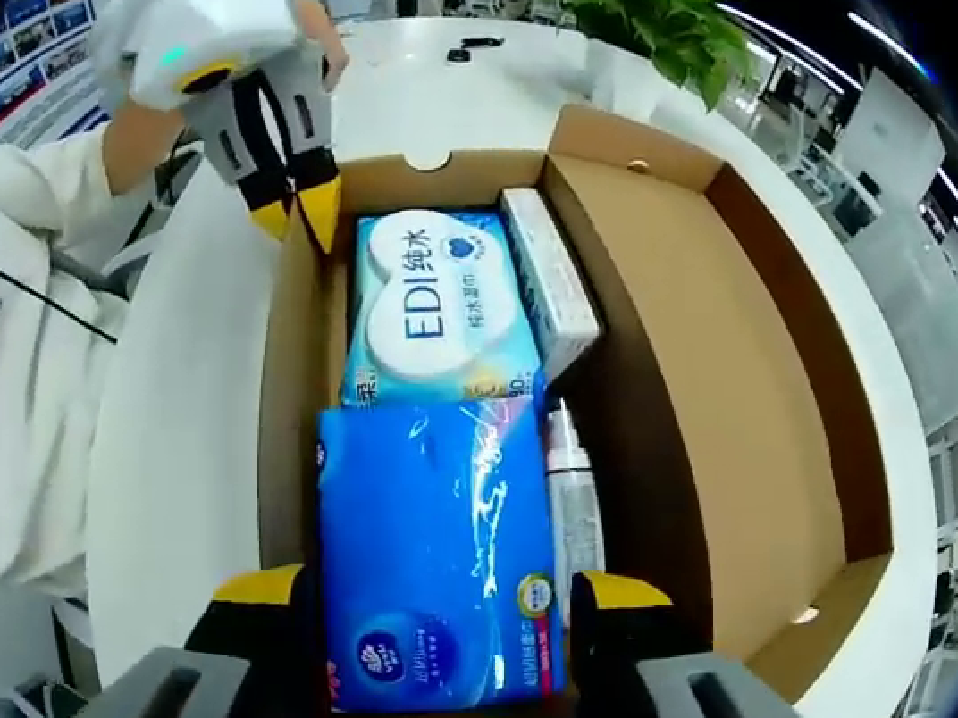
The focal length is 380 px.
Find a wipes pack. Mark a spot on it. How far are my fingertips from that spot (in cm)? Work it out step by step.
Where the fingertips would meet: at (457, 557), depth: about 12.8 cm
Wipes pack: at (440, 334), depth: about 16.9 cm
Ahead = object depth - fingertip depth = 16.9 - 12.8 = 4.1 cm
Right of the fingertips: about -0.5 cm
Down from the fingertips: about -8.7 cm
Distance = sqrt(ahead^2 + right^2 + down^2) = sqrt(4.1^2 + (-0.5)^2 + (-8.7)^2) = 9.6 cm
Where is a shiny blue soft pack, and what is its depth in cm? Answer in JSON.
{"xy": [440, 611], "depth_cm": 12.5}
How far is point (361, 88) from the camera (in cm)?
44.5
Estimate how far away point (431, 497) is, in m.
0.145
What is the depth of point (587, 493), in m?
0.167
